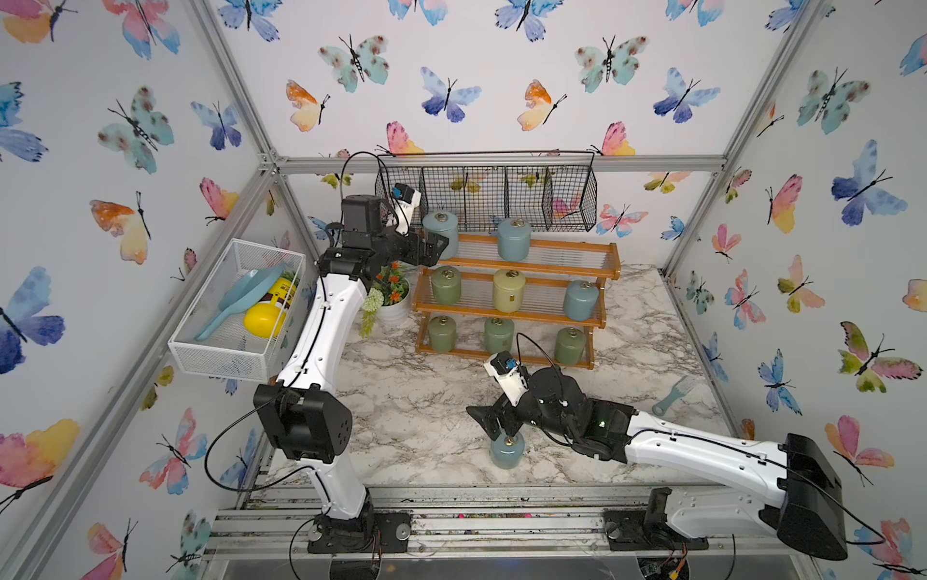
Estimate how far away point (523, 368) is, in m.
0.71
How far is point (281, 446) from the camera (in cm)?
50.0
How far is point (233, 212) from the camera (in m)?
0.81
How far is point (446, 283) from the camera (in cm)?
89.9
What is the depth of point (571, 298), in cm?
87.6
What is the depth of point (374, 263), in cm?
59.4
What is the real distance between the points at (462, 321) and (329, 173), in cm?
55.4
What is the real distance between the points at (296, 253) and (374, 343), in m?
0.36
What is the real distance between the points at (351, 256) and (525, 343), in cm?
62.4
